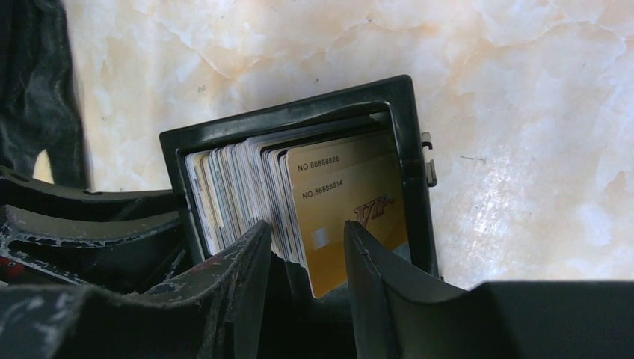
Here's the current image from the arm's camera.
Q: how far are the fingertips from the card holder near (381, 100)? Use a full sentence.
The card holder near (381, 100) lies roughly 6.5 cm from the fingertips.
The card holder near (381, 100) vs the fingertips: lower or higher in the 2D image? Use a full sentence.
The card holder near (381, 100) is higher in the 2D image.
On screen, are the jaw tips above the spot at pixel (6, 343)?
Yes.
